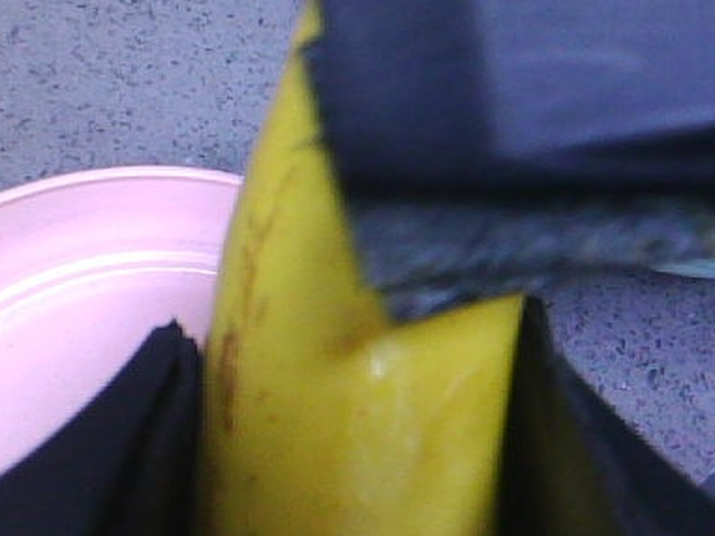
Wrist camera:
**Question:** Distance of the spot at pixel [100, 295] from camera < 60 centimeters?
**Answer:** Yes.

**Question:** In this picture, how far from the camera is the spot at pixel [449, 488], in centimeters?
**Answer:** Approximately 10.3 centimeters.

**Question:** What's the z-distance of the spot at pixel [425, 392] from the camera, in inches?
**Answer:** Approximately 3.9 inches.

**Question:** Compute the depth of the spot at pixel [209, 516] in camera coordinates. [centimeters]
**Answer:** Approximately 10.9 centimeters.

